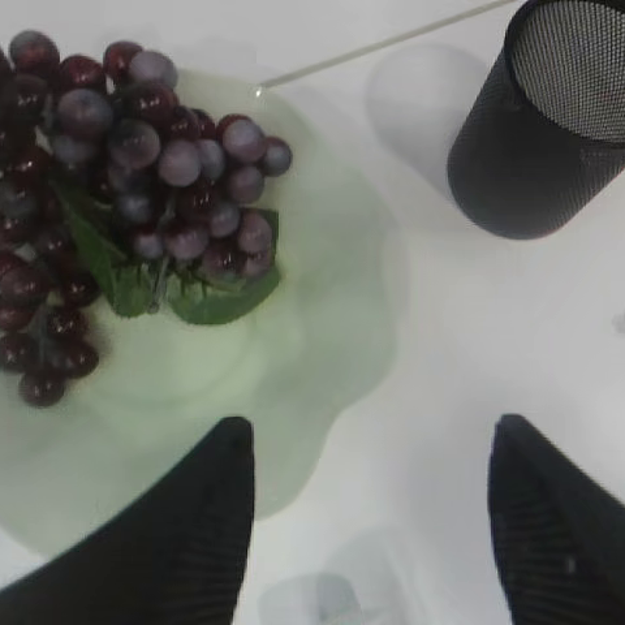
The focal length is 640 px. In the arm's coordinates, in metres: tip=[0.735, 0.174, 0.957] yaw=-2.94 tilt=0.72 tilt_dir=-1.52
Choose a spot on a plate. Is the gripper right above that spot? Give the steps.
Plate: at (52, 472)
Spot straight below the gripper: (312, 496)
Error right in the image ≈ -0.116 m
Error up in the image ≈ 0.010 m
Image right, in the arm's axes = (cos(yaw), sin(yaw)) = (cos(-2.94), sin(-2.94)) = (-0.980, -0.200)
Image up, in the arm's axes = (-sin(yaw), cos(yaw)) = (0.200, -0.980)
Move = error right * image right + error up * image up = -0.116 * (-0.980, -0.200) + 0.010 * (0.200, -0.980) = (0.116, 0.013) m
Goal = tip + move = (0.735, 0.174) + (0.116, 0.013) = (0.851, 0.187) m
Distance to move = sqrt(0.116^2 + 0.013^2) = 0.117 m
Lined up (within 0.02 m)? 0.117 >= 0.02, so no
